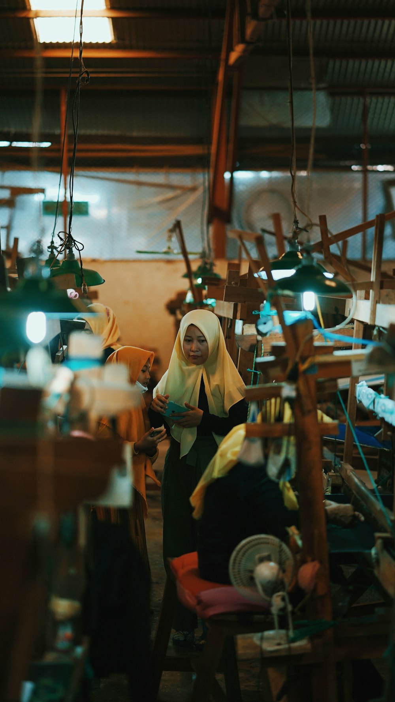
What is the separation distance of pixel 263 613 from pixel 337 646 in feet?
0.94

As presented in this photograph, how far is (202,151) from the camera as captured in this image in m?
10.4

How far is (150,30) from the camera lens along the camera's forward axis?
9.39m

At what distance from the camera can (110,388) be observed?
207 centimetres

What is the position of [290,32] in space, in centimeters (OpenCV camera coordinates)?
(57, -195, 391)

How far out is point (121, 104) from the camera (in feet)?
34.6

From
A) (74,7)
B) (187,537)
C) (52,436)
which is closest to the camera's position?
(52,436)

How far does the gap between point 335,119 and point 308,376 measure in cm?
941

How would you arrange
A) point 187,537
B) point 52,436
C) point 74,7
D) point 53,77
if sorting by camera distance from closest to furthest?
1. point 52,436
2. point 187,537
3. point 74,7
4. point 53,77

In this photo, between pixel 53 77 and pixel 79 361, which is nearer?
pixel 79 361

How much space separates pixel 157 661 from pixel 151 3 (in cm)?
857

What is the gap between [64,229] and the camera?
33.1 ft

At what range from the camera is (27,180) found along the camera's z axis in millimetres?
10453

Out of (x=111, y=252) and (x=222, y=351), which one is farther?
(x=111, y=252)

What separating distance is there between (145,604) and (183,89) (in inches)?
377

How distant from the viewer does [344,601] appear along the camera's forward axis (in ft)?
8.10

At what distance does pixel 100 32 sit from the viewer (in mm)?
9219

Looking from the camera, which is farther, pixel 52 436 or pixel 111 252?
pixel 111 252

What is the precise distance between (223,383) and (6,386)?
1.97 metres

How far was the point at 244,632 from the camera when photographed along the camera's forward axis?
2381 mm

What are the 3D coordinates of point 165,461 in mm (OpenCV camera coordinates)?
(-189, 649, 3748)

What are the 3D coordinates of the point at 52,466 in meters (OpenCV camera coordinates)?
(-0.42, 0.33, 1.86)

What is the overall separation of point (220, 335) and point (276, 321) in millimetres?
727
